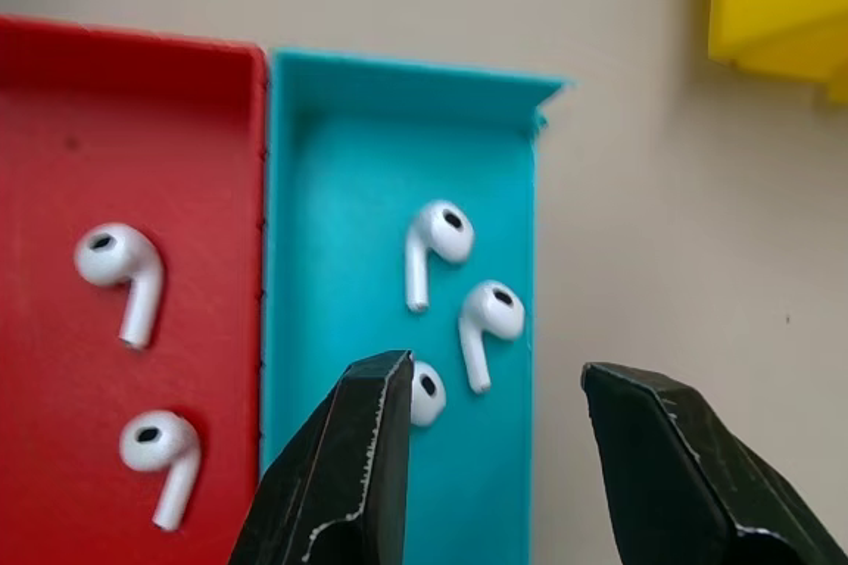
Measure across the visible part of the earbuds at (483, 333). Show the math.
True size ~ 2.5 cm
Opposite edges: (465, 365), (509, 290)
Apparent size = sqrt((509 - 465)**2 + (365 - 290)**2) = 87 px
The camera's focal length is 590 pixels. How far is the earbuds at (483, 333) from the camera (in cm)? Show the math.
Depth = focal length * true size / apparent size = 590 * 2.5 / 87 = 17.0 cm
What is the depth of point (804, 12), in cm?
14.8
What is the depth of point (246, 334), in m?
0.161
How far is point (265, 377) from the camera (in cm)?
13.5
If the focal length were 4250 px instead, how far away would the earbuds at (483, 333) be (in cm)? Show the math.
Depth = focal length * true size / apparent size = 4250 * 2.5 / 87 = 122.1 cm
